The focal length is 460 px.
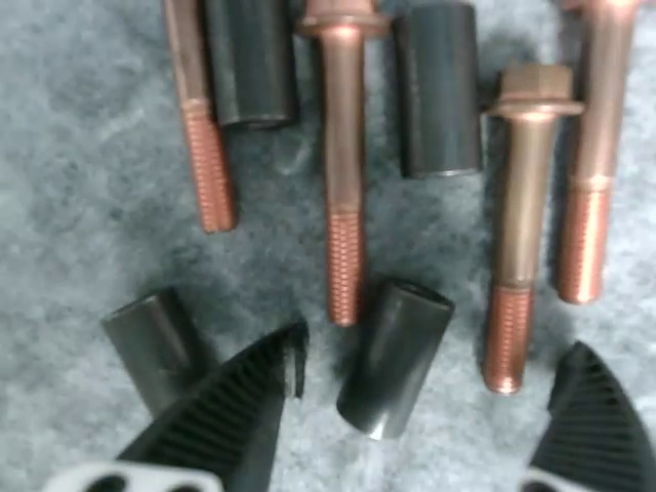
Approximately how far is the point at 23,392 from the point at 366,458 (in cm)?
9.0

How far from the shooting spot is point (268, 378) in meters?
0.099

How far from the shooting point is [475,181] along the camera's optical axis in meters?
0.106

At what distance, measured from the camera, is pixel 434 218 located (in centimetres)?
10.8

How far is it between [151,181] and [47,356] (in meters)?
0.053

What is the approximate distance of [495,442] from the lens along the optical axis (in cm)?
11.7

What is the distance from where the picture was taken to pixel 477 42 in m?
0.092

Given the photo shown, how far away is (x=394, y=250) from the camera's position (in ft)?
0.360

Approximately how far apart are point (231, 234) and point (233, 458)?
50 millimetres

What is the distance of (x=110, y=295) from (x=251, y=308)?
35mm

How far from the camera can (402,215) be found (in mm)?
108

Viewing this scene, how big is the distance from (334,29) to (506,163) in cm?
4.5

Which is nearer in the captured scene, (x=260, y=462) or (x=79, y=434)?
(x=260, y=462)

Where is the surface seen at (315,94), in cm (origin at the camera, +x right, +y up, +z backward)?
(-0.6, 3.4, -10.3)

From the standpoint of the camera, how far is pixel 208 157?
0.101 metres

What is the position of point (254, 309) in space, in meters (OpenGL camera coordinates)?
(-0.021, -0.015, -0.113)

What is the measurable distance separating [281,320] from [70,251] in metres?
0.053

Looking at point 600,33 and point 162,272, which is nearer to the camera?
point 600,33

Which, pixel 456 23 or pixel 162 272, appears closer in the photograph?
pixel 456 23

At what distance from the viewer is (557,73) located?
0.089m

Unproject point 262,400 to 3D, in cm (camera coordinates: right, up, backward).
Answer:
(-1.6, -3.2, -9.5)
